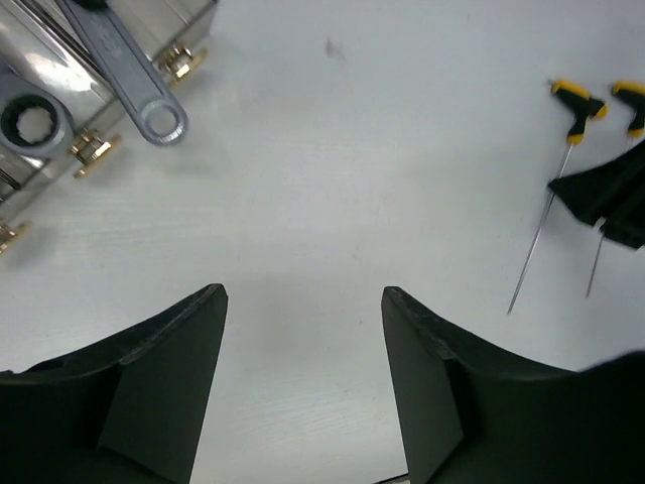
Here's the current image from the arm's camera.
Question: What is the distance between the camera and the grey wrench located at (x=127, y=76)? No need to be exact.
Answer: 21 centimetres

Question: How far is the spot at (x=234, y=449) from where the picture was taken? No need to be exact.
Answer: 36 centimetres

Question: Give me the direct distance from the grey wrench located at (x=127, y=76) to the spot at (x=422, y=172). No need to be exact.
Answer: 26 centimetres

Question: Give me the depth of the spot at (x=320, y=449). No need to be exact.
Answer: 40 centimetres

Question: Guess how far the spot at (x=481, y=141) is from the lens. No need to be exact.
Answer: 39 centimetres

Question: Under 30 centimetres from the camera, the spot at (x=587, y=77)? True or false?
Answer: False

